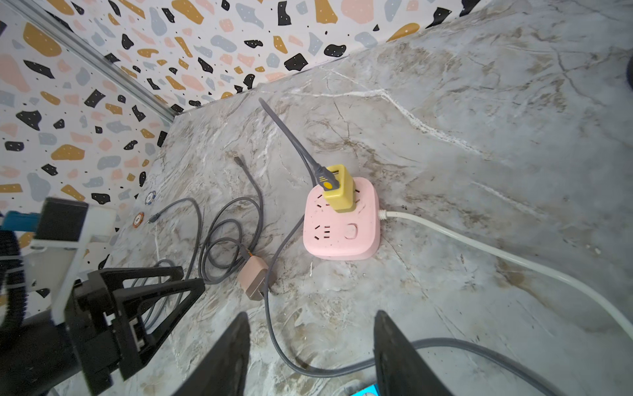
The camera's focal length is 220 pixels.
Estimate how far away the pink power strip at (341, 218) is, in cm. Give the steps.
Physical size ≈ 9.8 cm
Opposite edges: (304, 218), (378, 218)
Apparent size = 378 - 304 = 74 px
Depth = focal length · physical size / apparent size = 220 · 9.8 / 74 = 29.1 cm
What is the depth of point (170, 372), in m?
0.349
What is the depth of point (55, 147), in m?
0.568
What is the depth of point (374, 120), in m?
0.357
